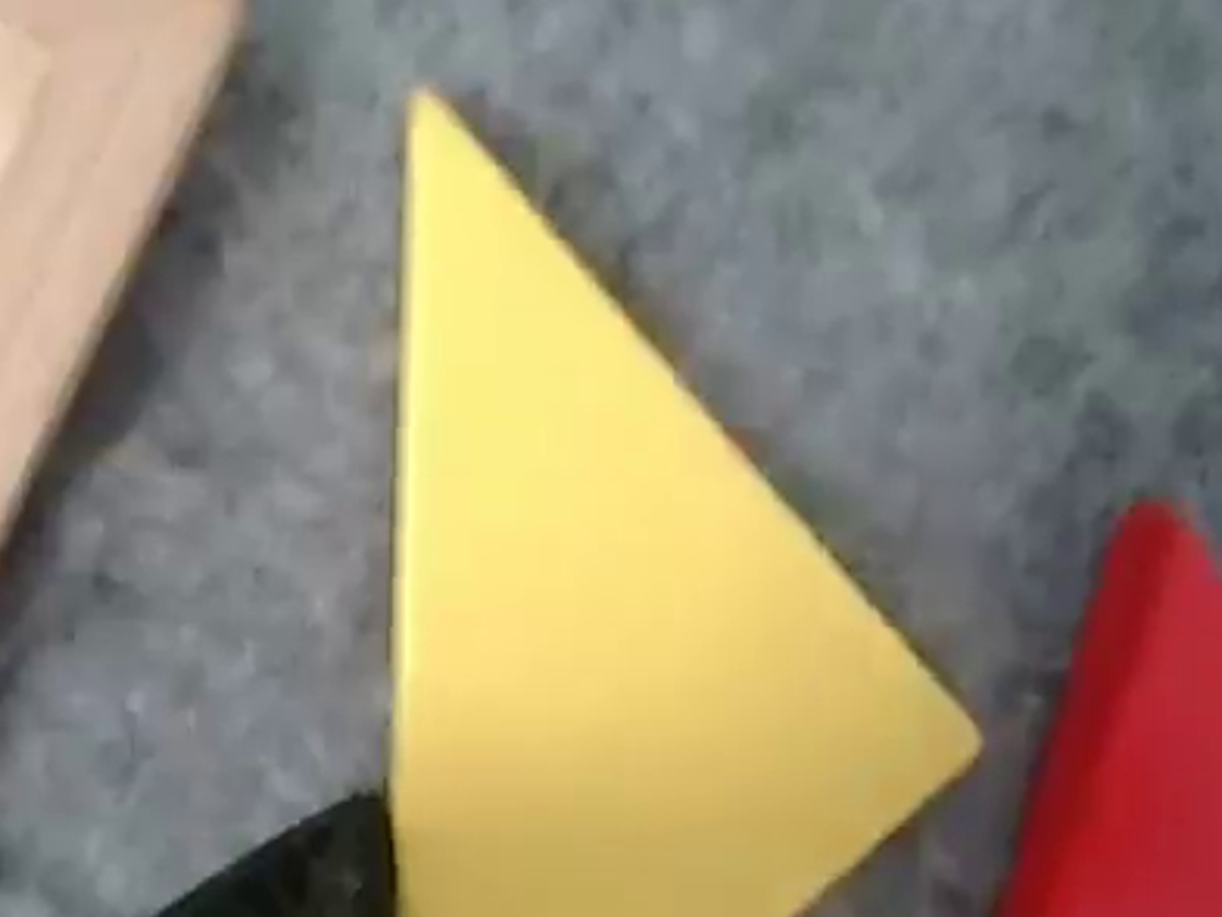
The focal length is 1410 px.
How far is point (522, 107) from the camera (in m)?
0.111
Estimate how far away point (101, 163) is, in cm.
9.8
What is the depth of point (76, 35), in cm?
9.6
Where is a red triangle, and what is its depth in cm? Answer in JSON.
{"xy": [1192, 890], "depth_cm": 12.4}
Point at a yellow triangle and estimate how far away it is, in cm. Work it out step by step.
Location: (665, 722)
Edges: (396, 680), (948, 695)
Apparent size = √((948 - 396)² + (695 - 680)²) = 552 px
Real size ≈ 4.5 cm
Depth = focal length × real size / apparent size = 1410 × 4.5 / 552 = 11.5 cm
